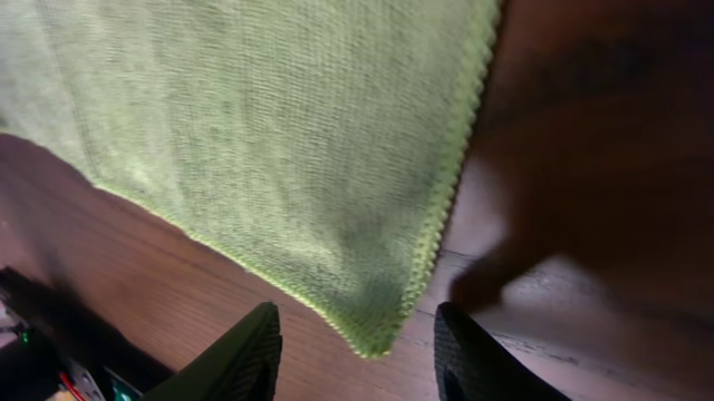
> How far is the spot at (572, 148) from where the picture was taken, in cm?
6.5
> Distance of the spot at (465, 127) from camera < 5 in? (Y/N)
Y
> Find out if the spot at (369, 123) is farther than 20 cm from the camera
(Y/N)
N
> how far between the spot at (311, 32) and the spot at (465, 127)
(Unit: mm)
42
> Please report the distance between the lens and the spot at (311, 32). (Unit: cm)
8.4
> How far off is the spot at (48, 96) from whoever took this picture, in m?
0.168
